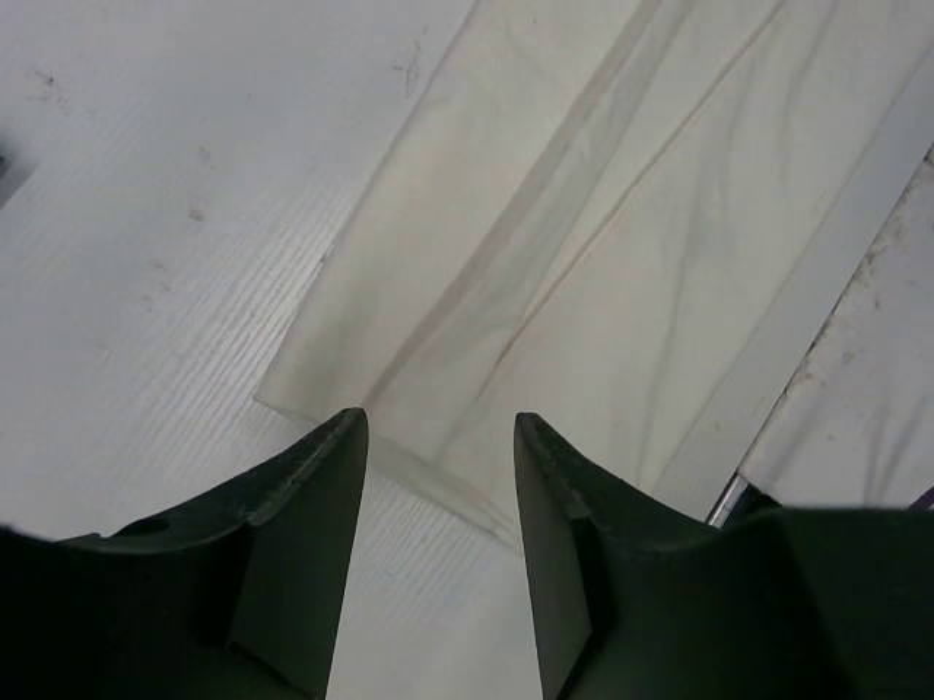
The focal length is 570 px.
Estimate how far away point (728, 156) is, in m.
0.332
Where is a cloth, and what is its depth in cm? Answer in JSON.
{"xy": [610, 175], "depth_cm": 31.8}
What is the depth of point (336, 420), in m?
0.136
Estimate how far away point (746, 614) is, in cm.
3.8
